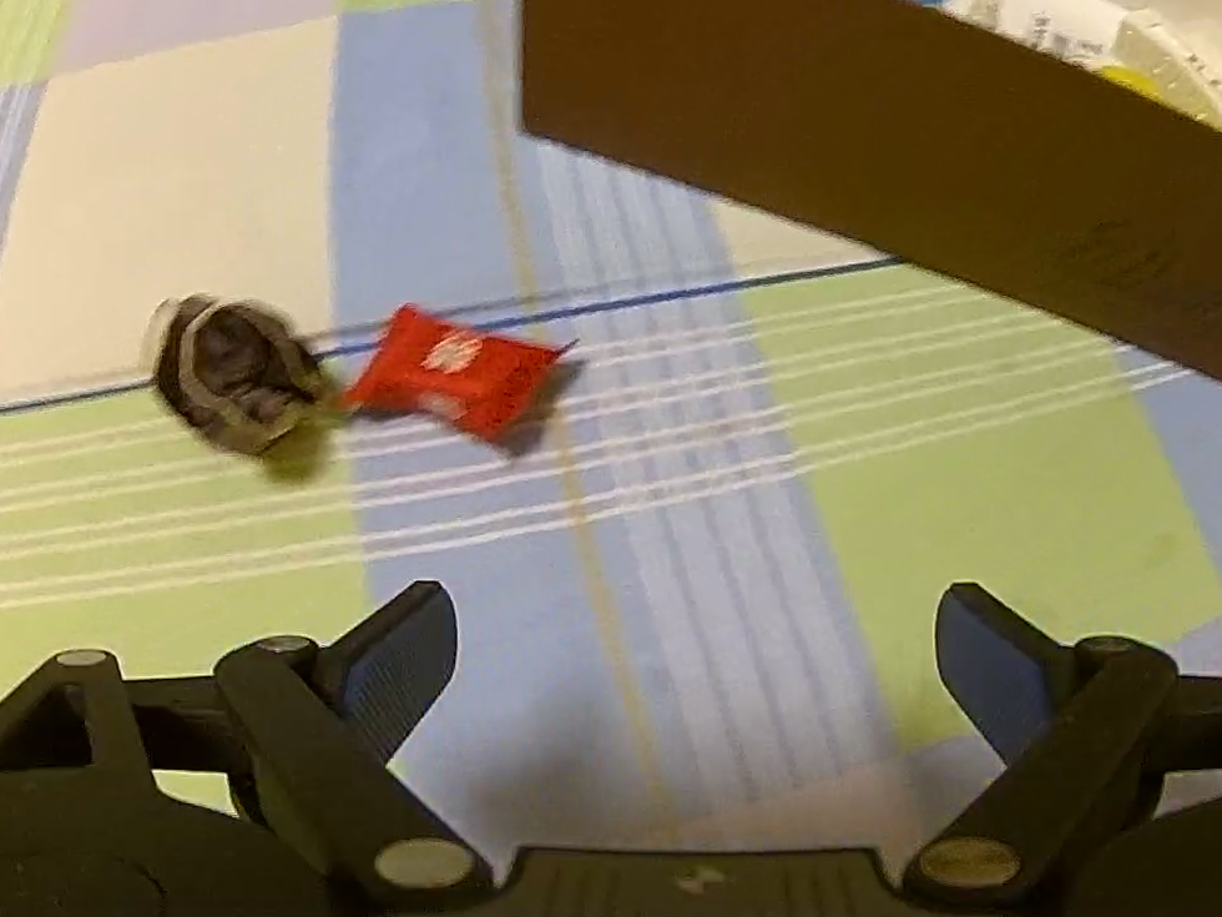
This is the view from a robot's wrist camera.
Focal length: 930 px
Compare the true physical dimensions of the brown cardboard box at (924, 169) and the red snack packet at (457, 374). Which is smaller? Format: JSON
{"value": "red snack packet"}

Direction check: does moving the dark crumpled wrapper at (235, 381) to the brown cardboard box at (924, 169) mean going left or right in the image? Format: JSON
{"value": "right"}

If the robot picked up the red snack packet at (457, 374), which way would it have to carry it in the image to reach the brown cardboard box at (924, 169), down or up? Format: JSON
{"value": "up"}

